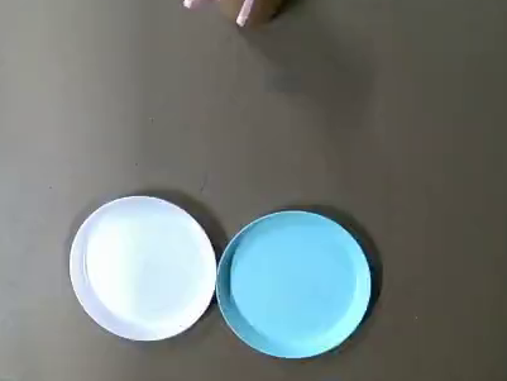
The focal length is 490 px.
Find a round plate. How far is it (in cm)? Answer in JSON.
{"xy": [142, 257], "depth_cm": 61.5}
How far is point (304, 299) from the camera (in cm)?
60.1
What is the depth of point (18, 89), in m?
0.598
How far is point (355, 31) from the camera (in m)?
0.546
